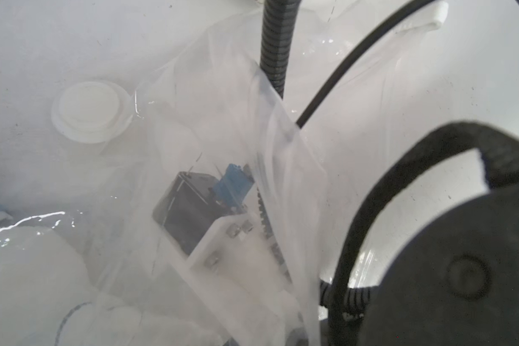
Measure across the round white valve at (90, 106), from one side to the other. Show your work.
Actual span ≈ 5.1 cm
Edges: (88, 81), (95, 143)
Apparent span = √((95 - 88)² + (143 - 81)²) = 62 px
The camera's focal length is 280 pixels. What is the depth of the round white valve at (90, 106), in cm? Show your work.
Depth = focal length × actual span / apparent span = 280 × 5.1 / 62 = 23.0 cm
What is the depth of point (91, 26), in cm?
24.9
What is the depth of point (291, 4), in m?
0.08
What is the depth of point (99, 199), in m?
0.22
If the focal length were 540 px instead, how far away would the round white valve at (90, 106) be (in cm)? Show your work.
Depth = focal length × actual span / apparent span = 540 × 5.1 / 62 = 44.4 cm
